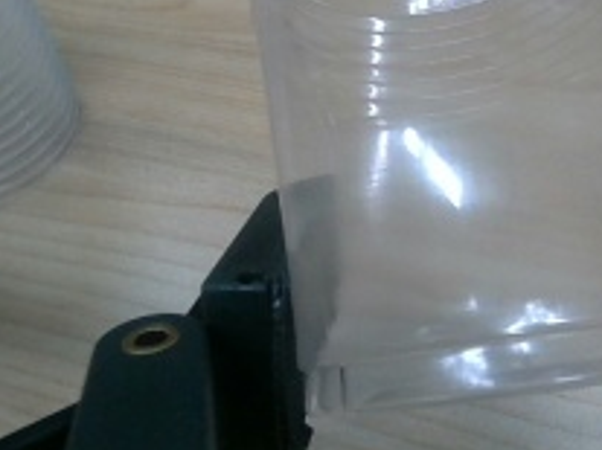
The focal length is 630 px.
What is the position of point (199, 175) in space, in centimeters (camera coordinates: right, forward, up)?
(-3.2, 21.8, 1.7)

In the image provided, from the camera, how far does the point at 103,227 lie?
0.207m

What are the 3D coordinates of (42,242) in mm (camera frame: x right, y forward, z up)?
(-75, 206, -5)

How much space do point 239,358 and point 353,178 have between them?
24mm

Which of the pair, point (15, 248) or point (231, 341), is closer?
point (231, 341)

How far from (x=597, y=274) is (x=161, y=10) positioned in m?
0.243

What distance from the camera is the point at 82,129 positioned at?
23.2cm

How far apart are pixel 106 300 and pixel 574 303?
0.499 feet

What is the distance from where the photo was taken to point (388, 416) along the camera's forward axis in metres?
0.165

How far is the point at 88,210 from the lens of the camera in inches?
8.33

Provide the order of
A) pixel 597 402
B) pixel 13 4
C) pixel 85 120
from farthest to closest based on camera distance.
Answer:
pixel 85 120 → pixel 13 4 → pixel 597 402

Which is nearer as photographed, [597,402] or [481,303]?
[481,303]

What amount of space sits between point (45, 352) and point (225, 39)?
0.137 m

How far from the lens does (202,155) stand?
22.3 cm

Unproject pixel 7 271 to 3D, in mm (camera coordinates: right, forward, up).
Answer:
(-82, 200, -13)

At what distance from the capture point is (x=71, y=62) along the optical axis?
0.254 meters

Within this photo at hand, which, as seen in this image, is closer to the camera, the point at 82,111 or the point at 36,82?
the point at 36,82

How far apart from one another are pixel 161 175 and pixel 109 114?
0.118 feet

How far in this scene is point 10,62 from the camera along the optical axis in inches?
7.58

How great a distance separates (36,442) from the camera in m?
0.070

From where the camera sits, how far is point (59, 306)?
19.2 centimetres

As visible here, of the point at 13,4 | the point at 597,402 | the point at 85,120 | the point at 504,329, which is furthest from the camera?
the point at 85,120

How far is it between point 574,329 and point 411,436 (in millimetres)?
106
